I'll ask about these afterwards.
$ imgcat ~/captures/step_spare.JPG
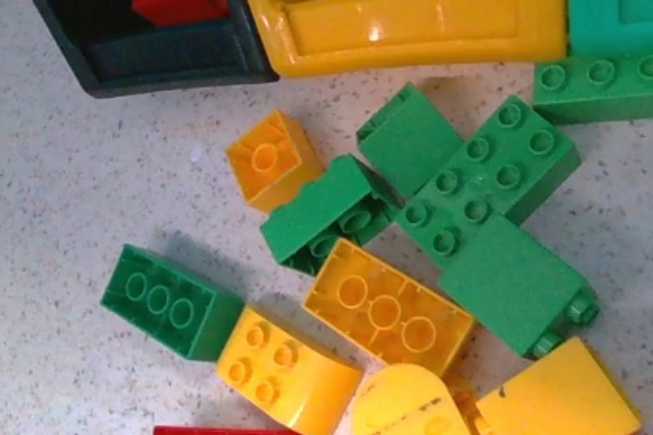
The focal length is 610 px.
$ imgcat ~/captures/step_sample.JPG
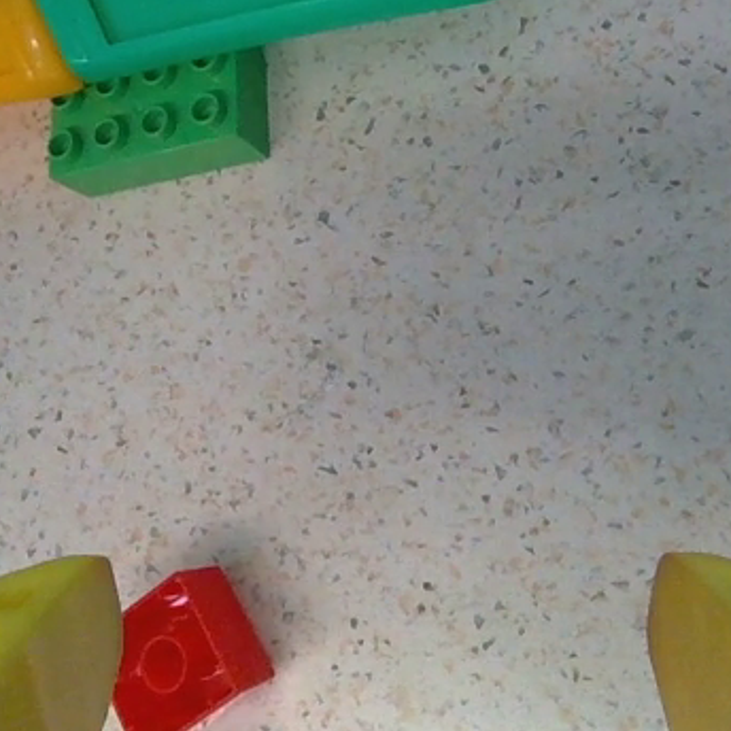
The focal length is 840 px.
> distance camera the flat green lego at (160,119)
About 23.2 centimetres.
